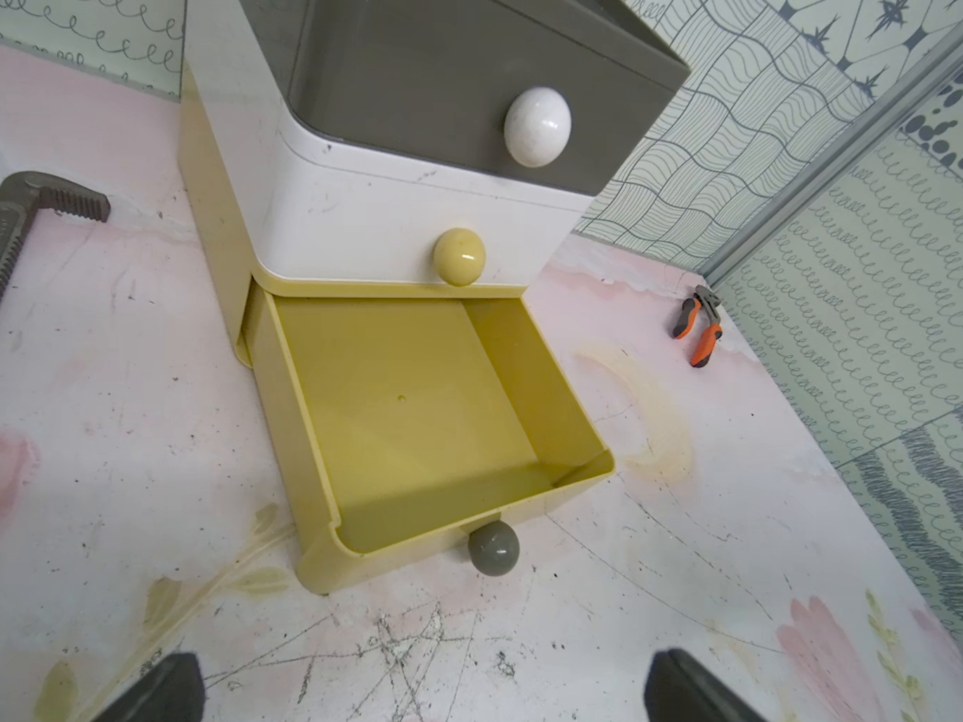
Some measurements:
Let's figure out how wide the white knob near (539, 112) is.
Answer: 2.8 cm
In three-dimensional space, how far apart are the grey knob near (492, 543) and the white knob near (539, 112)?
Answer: 19.3 cm
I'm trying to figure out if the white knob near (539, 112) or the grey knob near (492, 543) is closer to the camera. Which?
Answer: The white knob
